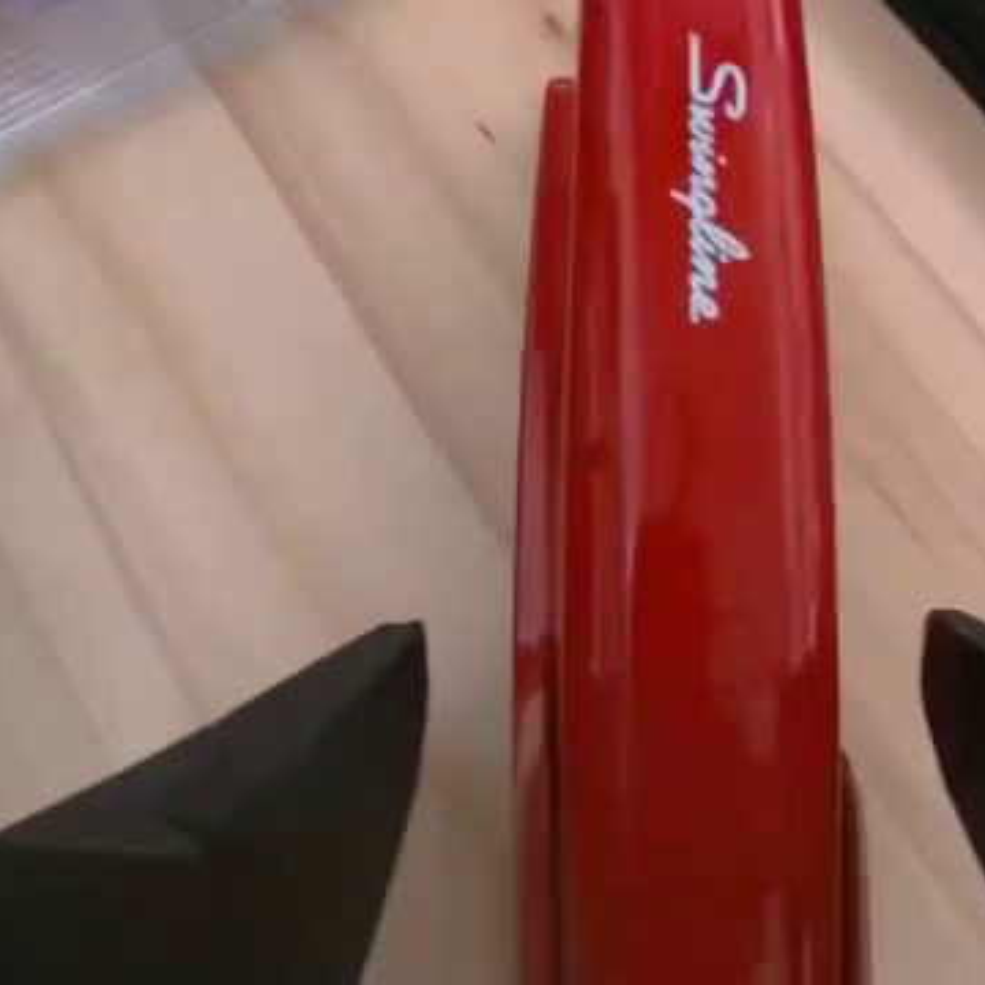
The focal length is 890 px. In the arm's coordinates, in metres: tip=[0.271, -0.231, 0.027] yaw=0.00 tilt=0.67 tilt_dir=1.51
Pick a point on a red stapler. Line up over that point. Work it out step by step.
Red stapler: pixel (685, 469)
Going straight down, the gripper lands at: (680, 648)
Error right in the picture ≈ -0.002 m
Error up in the picture ≈ 0.015 m
Picture right, in the arm's axes = (cos(yaw), sin(yaw)) = (cos(0.00), sin(0.00)) = (1.000, 0.000)
Picture up, in the arm's axes = (-sin(yaw), cos(yaw)) = (0.000, 1.000)
Move = error right × picture right + error up × picture up = -0.002 × (1.000, 0.000) + 0.015 × (0.000, 1.000) = (-0.002, 0.015) m
Goal = tip + move = (0.271, -0.231) + (-0.002, 0.015) = (0.269, -0.216) m
Length of the move = √((-0.002)² + 0.015²) = 0.015 m
Lined up before moving (within 0.02 m)? 0.015 < 0.02, so yes
